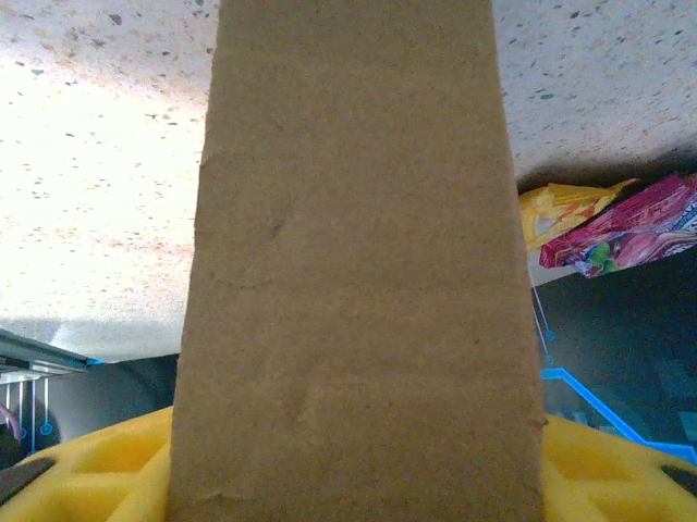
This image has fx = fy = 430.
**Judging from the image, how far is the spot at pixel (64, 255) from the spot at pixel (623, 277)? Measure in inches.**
24.8 inches

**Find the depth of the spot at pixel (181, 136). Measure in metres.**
0.145 metres

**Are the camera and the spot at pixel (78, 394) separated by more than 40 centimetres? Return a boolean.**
true

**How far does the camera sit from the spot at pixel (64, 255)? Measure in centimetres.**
22.7 centimetres

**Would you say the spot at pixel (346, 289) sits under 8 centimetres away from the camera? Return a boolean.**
true

